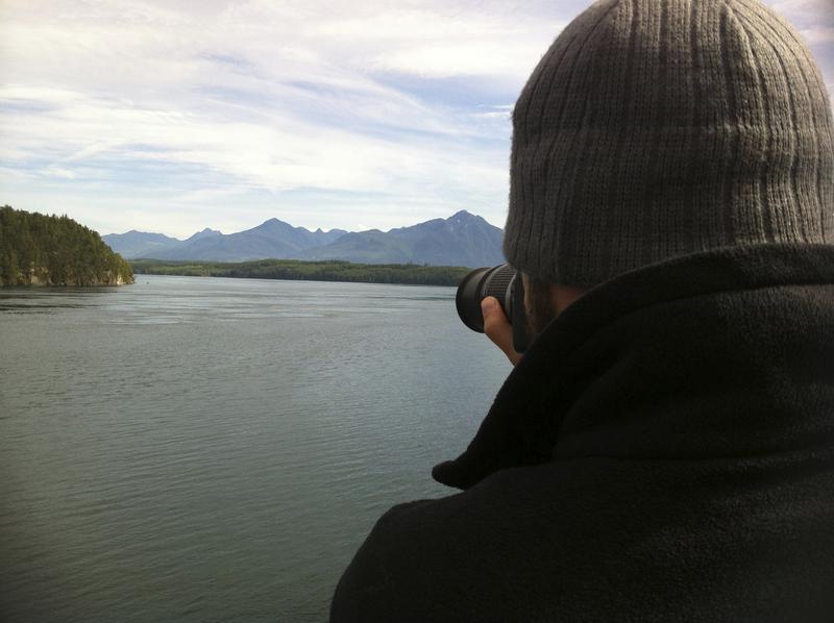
- depth at the camera located at 501,292: 1.25 metres.
